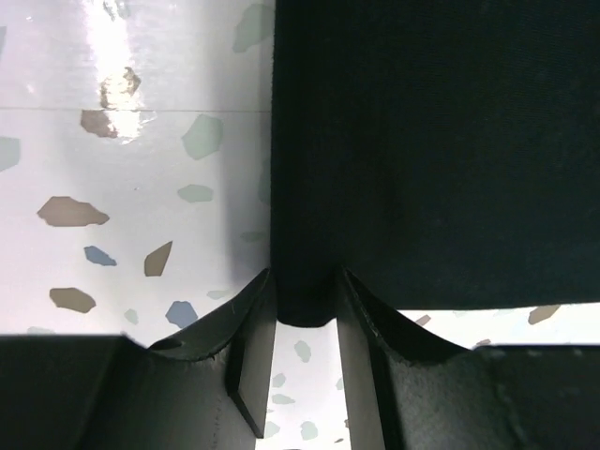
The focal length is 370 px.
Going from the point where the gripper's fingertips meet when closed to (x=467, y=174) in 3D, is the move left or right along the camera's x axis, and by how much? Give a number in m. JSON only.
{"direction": "right", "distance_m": 0.061}

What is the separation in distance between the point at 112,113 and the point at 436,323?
0.168 m

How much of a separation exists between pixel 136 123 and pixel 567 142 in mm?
150

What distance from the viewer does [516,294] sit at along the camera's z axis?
176 mm

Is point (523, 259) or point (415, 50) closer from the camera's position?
point (415, 50)

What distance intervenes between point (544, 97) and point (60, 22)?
14.8 centimetres

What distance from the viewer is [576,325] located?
209 mm

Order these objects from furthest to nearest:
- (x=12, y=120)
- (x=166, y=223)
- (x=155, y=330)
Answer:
(x=155, y=330)
(x=166, y=223)
(x=12, y=120)

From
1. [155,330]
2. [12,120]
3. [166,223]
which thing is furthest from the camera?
[155,330]

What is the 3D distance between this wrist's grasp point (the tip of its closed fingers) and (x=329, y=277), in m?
0.011

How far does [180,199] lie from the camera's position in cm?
12.6

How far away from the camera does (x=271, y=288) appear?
13.1 centimetres

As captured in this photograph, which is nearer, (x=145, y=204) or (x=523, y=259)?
(x=145, y=204)

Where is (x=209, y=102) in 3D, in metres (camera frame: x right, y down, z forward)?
(-0.029, -0.039, 0.111)

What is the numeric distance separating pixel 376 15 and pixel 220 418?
0.357 ft

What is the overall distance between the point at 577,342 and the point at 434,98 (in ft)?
0.625

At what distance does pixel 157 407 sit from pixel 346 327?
0.075 m

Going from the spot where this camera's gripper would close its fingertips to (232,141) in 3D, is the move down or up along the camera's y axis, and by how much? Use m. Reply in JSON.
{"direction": "up", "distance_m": 0.047}

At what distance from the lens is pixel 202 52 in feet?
0.337

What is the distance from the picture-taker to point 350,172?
0.129 m

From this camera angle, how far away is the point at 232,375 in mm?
68

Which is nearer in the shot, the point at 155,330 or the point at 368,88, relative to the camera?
the point at 368,88

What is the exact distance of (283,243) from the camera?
5.51 inches

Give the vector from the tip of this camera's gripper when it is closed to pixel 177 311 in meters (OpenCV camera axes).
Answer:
(-0.053, 0.016, 0.003)

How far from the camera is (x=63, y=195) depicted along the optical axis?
0.386ft

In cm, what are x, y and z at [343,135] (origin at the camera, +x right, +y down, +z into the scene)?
(1.2, -3.2, 12.2)

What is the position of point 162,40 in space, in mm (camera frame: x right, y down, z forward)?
(-40, -52, 100)
